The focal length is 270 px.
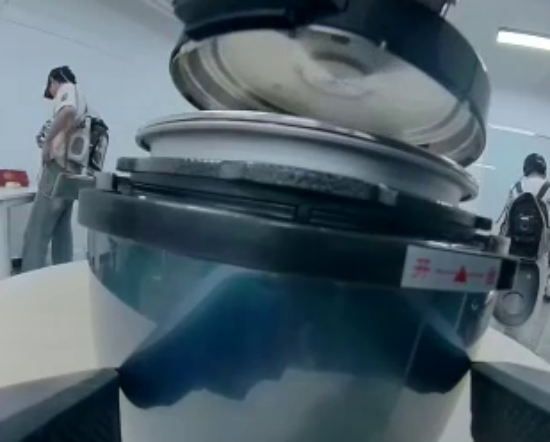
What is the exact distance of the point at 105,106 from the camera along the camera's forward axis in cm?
260.3

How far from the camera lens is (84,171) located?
161.6 centimetres

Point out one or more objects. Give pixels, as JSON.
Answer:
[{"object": "lid", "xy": [324, 45]}]

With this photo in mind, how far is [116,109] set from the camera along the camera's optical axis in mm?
2715

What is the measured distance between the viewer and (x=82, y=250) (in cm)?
241.6

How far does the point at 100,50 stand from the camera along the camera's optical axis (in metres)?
2.388

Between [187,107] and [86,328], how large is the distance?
3.717m

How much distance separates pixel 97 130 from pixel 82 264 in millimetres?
1505

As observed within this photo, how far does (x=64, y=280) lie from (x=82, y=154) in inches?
58.18

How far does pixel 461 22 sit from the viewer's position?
262.5cm

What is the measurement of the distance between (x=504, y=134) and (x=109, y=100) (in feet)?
15.966

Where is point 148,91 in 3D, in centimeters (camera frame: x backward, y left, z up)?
(-299.3, 152.5, 154.4)

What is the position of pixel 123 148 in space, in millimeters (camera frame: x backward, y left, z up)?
(-2881, 1718, 828)

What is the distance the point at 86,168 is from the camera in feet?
5.349

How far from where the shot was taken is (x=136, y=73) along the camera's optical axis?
2.803 meters
